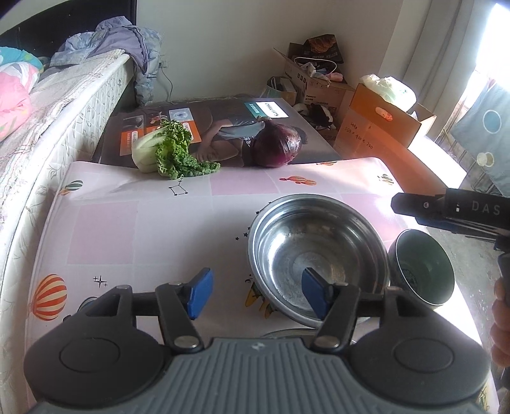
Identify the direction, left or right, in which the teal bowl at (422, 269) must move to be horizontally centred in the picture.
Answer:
left
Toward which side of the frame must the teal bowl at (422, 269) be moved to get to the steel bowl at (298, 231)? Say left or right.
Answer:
left
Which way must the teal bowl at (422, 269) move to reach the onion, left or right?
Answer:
left
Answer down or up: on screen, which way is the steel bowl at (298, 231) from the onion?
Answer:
down
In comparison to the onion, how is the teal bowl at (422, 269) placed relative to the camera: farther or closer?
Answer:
closer
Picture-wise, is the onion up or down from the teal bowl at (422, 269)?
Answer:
up
